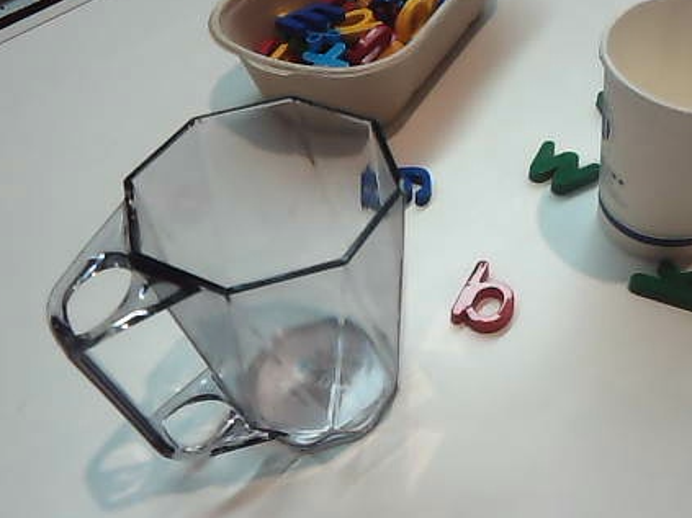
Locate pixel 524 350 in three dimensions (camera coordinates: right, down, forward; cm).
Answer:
(7.0, 3.6, 28.5)

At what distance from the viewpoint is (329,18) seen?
16.19 inches

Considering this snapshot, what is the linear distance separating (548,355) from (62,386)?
0.192 metres

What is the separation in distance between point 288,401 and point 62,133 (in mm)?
249

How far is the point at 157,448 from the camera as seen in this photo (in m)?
0.243

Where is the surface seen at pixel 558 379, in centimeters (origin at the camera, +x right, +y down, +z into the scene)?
(8.0, 4.6, 27.4)

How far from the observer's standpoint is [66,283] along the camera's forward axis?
0.211 m

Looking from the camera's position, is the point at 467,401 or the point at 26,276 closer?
the point at 467,401

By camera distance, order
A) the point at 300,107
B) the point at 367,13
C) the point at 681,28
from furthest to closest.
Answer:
the point at 367,13 → the point at 681,28 → the point at 300,107

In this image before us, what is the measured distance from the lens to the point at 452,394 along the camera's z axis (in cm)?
27.6

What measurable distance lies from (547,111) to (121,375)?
0.791ft

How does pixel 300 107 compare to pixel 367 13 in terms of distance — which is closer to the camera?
pixel 300 107

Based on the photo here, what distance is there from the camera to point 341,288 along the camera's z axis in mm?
200

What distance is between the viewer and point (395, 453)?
264 millimetres

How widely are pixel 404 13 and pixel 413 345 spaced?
0.623 feet

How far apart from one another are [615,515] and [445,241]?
0.455ft

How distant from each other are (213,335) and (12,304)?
0.165 m

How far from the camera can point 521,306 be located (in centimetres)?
30.0

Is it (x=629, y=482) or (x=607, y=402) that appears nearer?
(x=629, y=482)

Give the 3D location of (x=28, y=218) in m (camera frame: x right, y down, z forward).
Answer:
(-0.152, -0.019, 0.375)

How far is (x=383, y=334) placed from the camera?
0.240 metres

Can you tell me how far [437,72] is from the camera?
0.415 m

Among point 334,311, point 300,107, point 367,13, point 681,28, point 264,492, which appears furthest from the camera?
point 367,13
